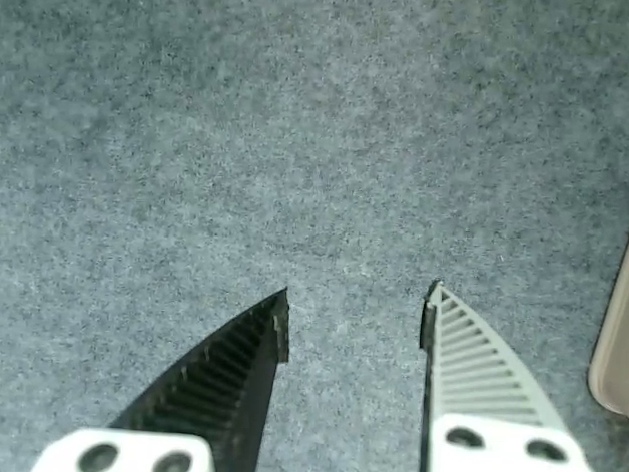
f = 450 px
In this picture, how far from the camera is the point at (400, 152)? 21.6cm
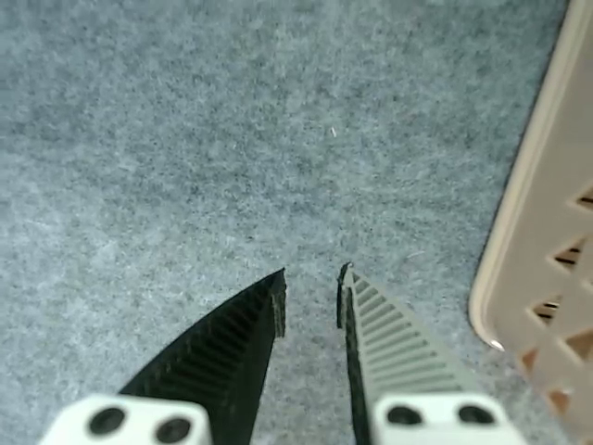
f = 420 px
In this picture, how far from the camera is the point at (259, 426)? 15.7cm
